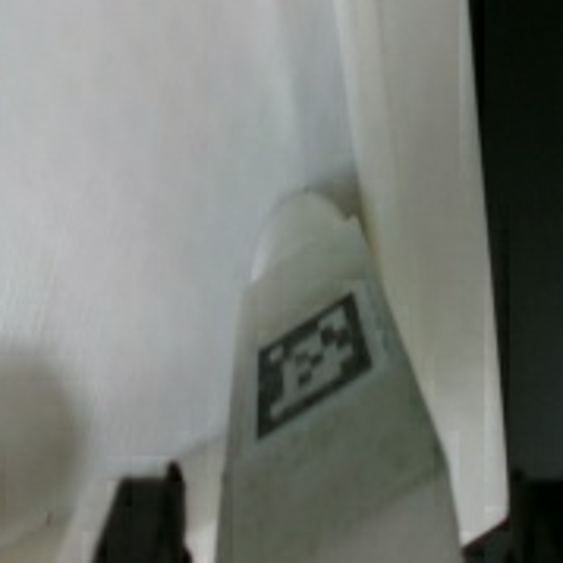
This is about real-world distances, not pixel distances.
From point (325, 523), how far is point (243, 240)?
8.2 cm

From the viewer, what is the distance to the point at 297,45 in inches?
5.37

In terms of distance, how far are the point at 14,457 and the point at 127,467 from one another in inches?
1.27

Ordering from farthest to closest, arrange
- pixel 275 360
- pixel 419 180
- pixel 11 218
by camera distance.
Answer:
pixel 11 218 → pixel 419 180 → pixel 275 360

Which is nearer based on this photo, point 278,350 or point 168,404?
point 278,350

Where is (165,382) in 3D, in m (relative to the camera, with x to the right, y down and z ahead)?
(-0.035, 0.017, 0.152)

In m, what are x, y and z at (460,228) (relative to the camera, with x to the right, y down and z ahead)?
(0.045, -0.008, 0.122)

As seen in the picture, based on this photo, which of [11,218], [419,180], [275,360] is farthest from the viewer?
[11,218]

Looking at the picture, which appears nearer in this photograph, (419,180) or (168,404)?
(419,180)

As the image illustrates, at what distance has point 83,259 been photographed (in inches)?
5.69

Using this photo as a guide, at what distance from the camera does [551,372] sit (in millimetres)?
160

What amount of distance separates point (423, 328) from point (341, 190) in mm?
34

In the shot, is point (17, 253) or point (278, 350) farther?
point (17, 253)

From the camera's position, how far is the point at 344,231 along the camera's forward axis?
12.7 centimetres

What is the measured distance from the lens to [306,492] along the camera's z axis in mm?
75

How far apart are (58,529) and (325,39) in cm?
11.4

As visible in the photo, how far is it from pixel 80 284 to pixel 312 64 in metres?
0.075

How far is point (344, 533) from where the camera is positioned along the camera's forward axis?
0.224ft

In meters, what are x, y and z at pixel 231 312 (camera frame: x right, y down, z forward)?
(-0.015, 0.005, 0.150)

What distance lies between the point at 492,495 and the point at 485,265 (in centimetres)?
3.8

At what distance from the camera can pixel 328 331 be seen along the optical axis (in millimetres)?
99

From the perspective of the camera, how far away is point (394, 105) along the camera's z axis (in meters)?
0.116

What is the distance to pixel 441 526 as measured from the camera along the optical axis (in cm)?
6.7
